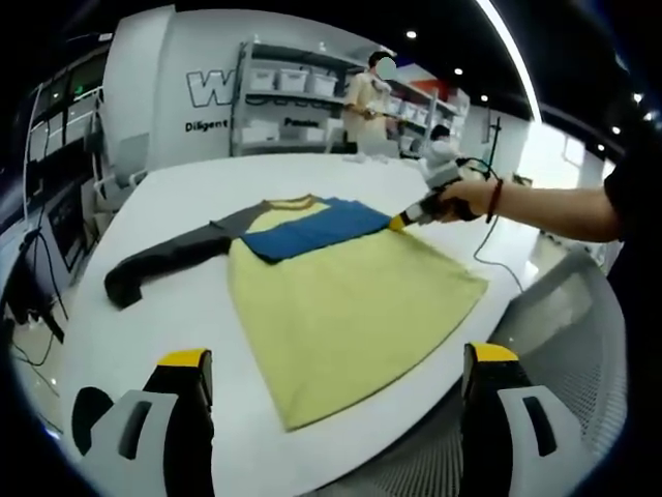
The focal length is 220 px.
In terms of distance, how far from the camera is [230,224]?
0.378 meters

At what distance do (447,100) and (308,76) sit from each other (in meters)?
3.824

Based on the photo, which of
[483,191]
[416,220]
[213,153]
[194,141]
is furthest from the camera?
[213,153]

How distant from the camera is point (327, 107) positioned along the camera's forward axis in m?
2.689

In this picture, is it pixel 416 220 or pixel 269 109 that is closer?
pixel 416 220

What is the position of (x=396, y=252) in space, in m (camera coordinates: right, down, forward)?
(0.105, 0.007, 0.371)

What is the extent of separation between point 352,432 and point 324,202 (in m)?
0.466

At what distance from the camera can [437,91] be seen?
9.033 feet

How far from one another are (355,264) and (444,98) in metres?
5.486

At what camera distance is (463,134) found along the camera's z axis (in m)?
4.419

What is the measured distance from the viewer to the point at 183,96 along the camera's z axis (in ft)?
5.102

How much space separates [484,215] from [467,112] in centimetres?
519.3

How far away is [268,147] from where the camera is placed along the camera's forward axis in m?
2.415

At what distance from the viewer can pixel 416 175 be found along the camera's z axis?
42.85 inches

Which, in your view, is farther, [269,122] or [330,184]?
[269,122]

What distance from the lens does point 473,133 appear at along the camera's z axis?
423.9 centimetres

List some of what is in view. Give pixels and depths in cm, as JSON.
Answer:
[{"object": "dark grey sleeve", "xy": [171, 259], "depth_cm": 26.2}, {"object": "person", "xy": [367, 104], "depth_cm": 151.9}, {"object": "yellow long-sleeve shirt", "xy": [341, 300], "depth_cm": 25.9}, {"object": "white counter", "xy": [155, 208], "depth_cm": 40.8}]

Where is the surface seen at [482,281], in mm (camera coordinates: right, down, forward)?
(263, 59, 328)
